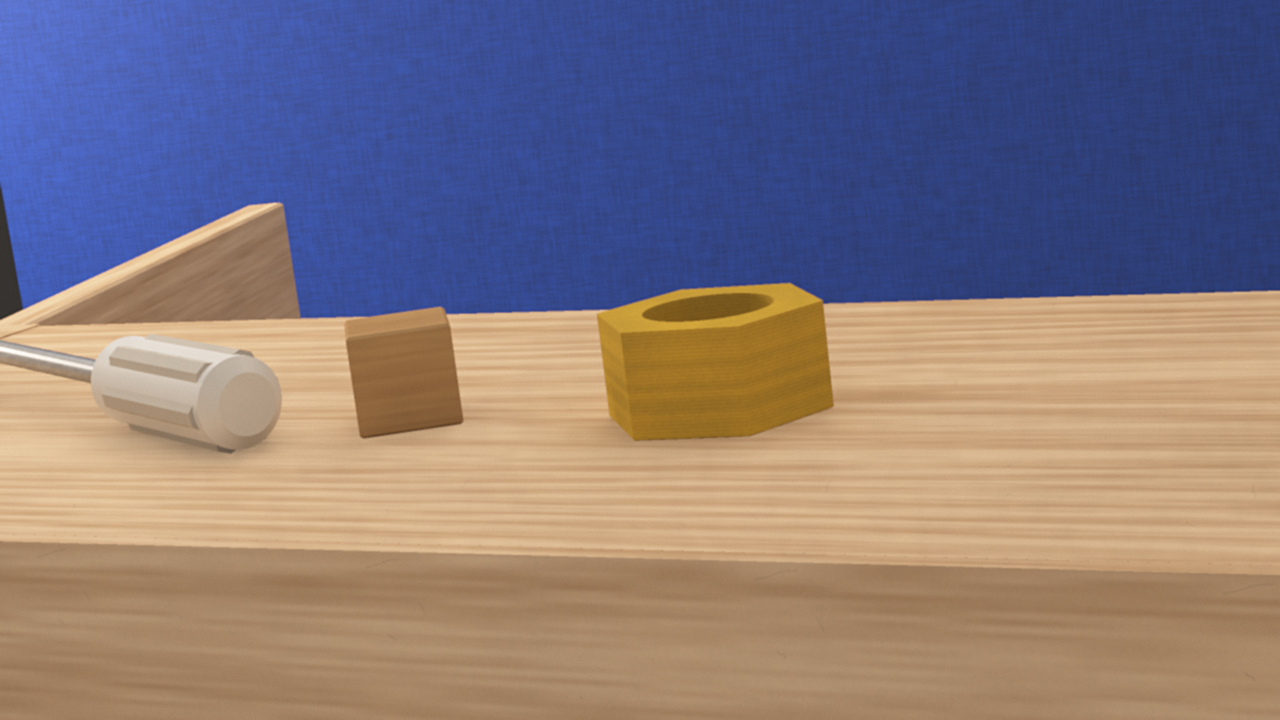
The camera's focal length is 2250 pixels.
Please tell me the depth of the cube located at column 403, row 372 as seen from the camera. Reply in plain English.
The cube located at column 403, row 372 is at a depth of 17.3 inches.
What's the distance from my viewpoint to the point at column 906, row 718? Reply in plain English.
The distance between the camera and the point at column 906, row 718 comes out to 12.9 inches.
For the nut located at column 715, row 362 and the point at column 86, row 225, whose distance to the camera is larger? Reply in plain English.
When the nut located at column 715, row 362 and the point at column 86, row 225 are compared by camera distance, the farther is the point at column 86, row 225.
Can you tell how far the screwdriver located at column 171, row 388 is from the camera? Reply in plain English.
The depth of the screwdriver located at column 171, row 388 is 17.4 inches.
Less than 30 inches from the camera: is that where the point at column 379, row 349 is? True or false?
True.
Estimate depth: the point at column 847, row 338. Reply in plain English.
Seen from the camera, the point at column 847, row 338 lies at a depth of 18.8 inches.
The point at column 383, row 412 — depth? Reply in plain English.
Looking through the camera, the point at column 383, row 412 is about 17.3 inches away.
